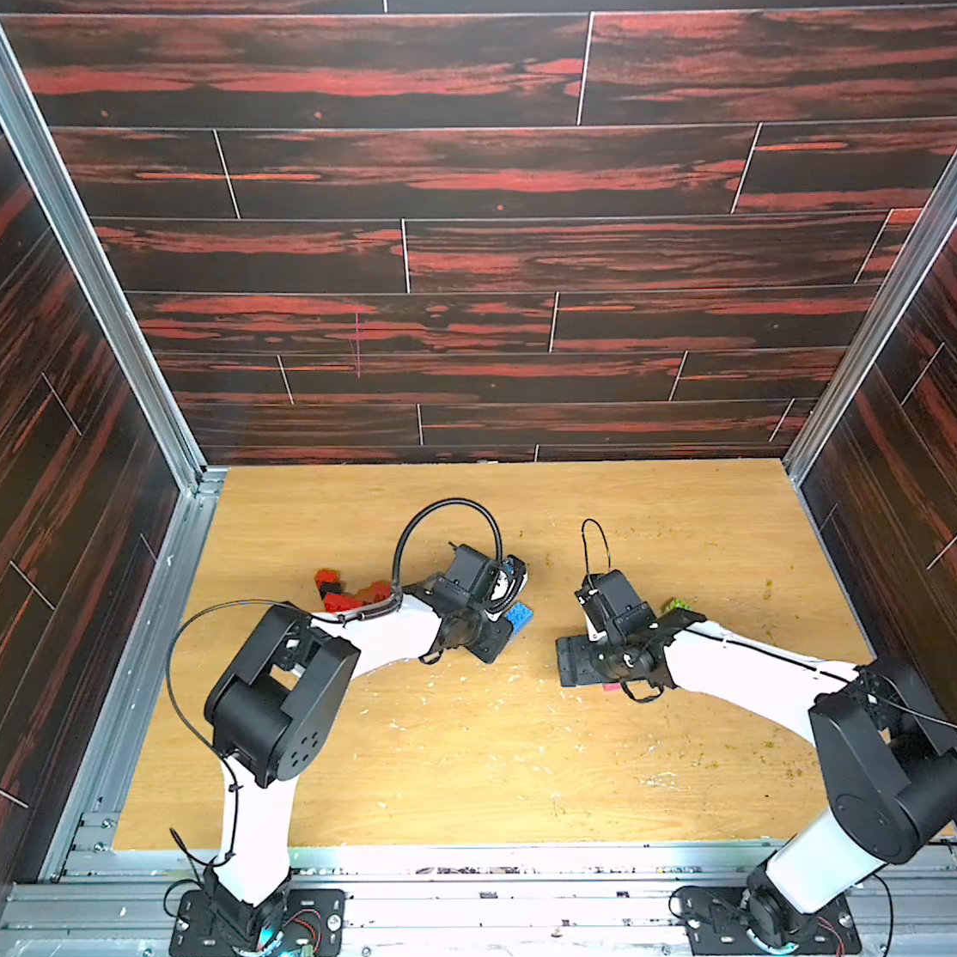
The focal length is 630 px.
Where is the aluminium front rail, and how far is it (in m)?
(421, 919), 0.764 m
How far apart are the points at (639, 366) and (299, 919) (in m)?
0.94
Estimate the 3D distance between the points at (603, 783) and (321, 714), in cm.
49.4
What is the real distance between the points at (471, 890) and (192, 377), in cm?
91.0
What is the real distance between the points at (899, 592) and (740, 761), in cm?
37.5
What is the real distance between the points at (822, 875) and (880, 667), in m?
0.23
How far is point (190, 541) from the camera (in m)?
1.16
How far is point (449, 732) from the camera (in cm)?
91.1
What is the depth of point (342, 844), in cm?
81.7
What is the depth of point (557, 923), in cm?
76.5
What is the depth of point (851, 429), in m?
1.09
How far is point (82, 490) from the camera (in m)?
0.91
